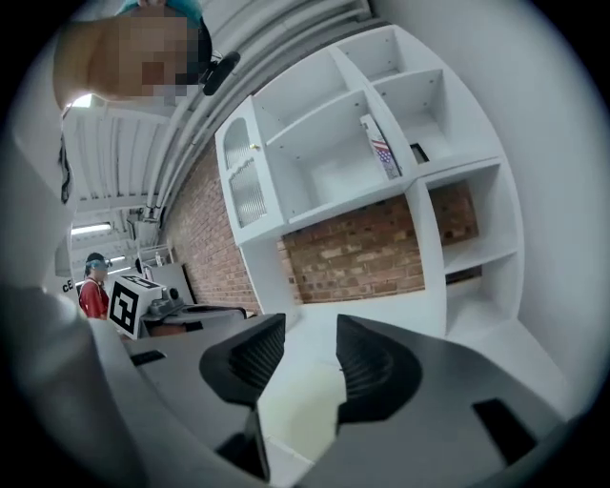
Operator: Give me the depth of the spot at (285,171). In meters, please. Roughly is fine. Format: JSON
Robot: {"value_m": 0.56}
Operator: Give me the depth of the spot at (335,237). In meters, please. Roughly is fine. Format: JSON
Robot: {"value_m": 0.74}
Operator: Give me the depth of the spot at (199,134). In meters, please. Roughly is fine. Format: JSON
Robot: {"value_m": 1.04}
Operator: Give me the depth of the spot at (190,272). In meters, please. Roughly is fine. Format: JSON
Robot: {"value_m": 1.88}
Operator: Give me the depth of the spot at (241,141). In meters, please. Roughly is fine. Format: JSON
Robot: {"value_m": 0.53}
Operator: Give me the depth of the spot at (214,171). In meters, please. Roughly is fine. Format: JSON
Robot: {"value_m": 1.17}
